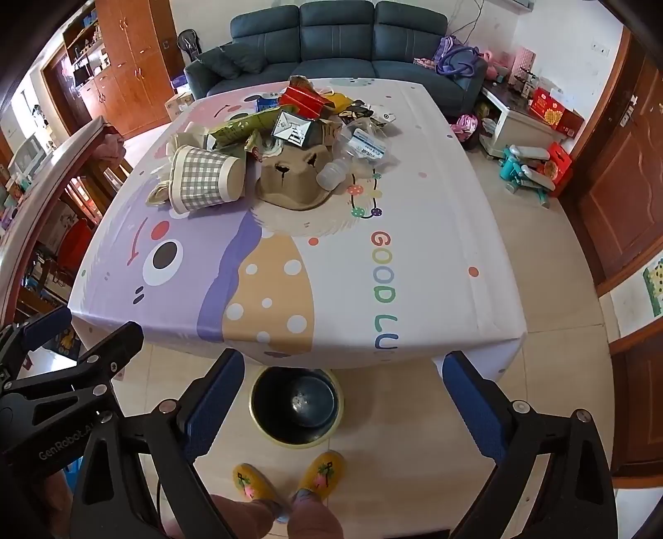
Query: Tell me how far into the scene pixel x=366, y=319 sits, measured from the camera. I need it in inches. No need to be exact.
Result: 8 in
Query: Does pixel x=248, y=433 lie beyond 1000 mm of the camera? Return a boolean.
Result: false
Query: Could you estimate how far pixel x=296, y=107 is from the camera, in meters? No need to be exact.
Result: 0.32 m
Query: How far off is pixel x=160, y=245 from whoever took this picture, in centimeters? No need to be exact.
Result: 25 cm
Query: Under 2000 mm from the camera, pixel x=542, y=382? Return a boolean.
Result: true
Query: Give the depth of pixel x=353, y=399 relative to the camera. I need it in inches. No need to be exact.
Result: 30 in
